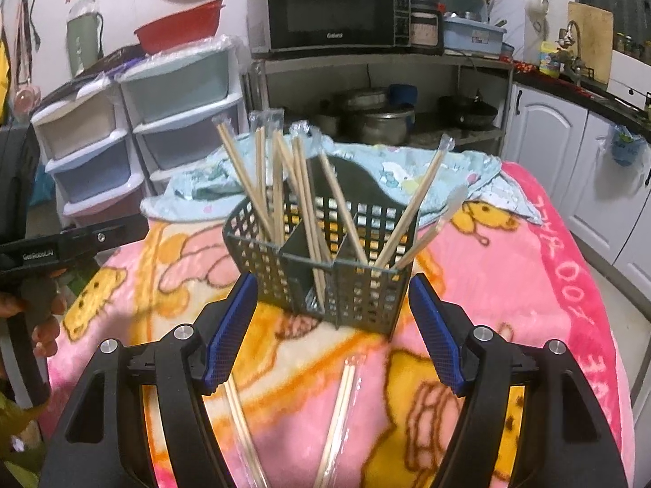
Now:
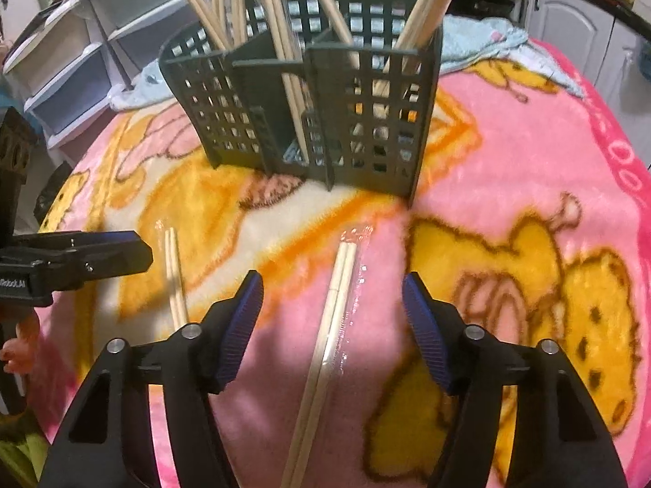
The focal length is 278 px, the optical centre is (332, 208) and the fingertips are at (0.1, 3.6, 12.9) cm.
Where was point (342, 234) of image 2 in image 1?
[346, 359]
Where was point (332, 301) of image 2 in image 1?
[340, 398]
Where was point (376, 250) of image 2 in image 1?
[367, 369]
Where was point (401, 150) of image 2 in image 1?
[386, 305]
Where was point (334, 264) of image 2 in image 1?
[341, 377]
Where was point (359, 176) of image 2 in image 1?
[358, 322]
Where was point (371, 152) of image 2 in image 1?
[367, 305]
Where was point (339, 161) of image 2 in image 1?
[345, 313]
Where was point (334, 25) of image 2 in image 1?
[349, 234]
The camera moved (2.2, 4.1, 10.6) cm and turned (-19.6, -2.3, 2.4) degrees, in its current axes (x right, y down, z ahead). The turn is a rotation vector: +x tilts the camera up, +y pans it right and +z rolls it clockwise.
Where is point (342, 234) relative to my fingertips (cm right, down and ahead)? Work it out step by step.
Same point in image 1: (346, 359)
Lens distortion: too large to triangulate
Estimated depth ≈ 17.4 cm
Right of the camera = (x - centre x) * depth / focal length = (342 - 332) * 17.4 / 278 = 0.6 cm
Down from the camera = (y - centre y) * depth / focal length = (234 - 208) * 17.4 / 278 = 1.6 cm
Offset = (right, down, depth) - fingertips = (0.6, 1.6, 17.4) - (0.1, 3.6, 12.9) = (0.5, -2.0, 4.5) cm
Between the fingers? no
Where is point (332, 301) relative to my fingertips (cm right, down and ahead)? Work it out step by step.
Same point in image 1: (340, 398)
Lens distortion: too large to triangulate
Estimated depth ≈ 14.7 cm
Right of the camera ≈ 0.0 cm
Down from the camera ≈ 5.1 cm
Offset = (right, down, depth) - fingertips = (0.0, 5.1, 14.7) - (0.1, 3.6, 12.9) = (-0.1, 1.5, 1.8) cm
Between the fingers? no
